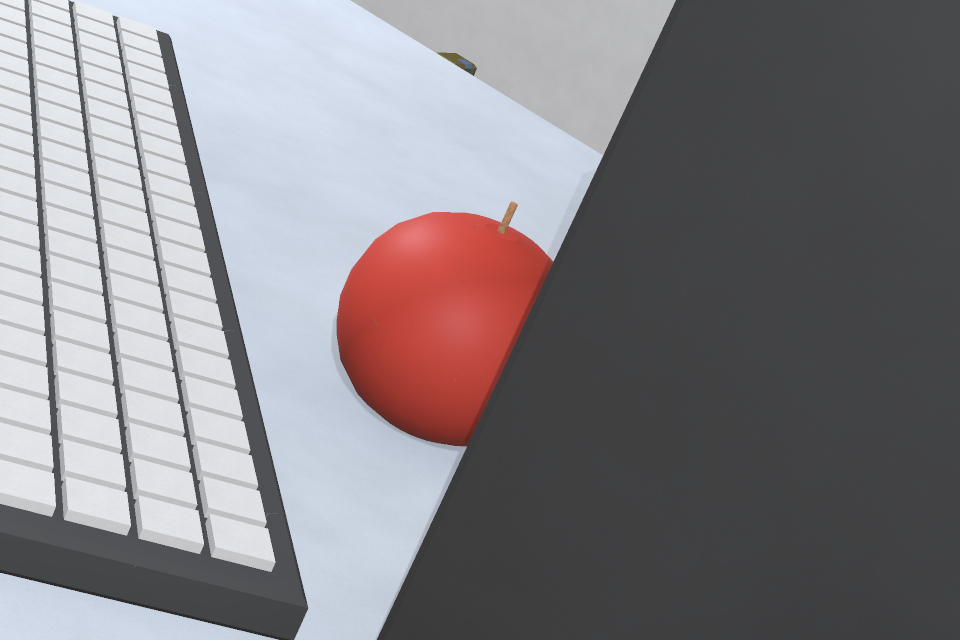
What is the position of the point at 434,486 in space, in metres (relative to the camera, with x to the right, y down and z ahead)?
(-0.014, 0.051, 0.661)

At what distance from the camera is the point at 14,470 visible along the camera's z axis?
53.1 cm

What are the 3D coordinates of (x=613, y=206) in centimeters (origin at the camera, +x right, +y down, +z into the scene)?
(3.0, -2.5, 48.0)

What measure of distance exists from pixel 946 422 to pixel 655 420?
65mm

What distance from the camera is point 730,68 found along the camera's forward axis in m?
0.464

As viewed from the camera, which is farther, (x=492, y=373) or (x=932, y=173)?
(x=492, y=373)

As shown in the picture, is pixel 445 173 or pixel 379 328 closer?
pixel 379 328

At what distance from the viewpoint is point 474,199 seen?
93.4 centimetres

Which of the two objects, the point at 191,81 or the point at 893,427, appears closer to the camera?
the point at 893,427

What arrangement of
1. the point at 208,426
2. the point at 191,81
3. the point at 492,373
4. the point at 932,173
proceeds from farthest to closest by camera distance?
the point at 191,81
the point at 492,373
the point at 208,426
the point at 932,173

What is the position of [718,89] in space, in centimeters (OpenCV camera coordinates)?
(5.1, -4.9, 46.5)

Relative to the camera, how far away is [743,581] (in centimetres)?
48.3

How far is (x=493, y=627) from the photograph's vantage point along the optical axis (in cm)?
51.0

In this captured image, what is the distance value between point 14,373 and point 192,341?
0.076m

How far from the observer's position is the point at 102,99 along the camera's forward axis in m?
0.799

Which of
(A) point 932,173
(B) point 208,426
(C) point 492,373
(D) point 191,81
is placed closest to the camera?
(A) point 932,173

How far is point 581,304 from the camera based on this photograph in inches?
19.17

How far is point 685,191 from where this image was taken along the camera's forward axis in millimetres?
472

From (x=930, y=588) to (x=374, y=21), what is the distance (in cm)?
71.8

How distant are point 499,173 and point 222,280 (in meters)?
0.302

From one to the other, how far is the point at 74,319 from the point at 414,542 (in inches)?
4.59

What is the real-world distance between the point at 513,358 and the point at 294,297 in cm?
26.2

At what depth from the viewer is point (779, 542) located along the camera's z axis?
1.570 ft
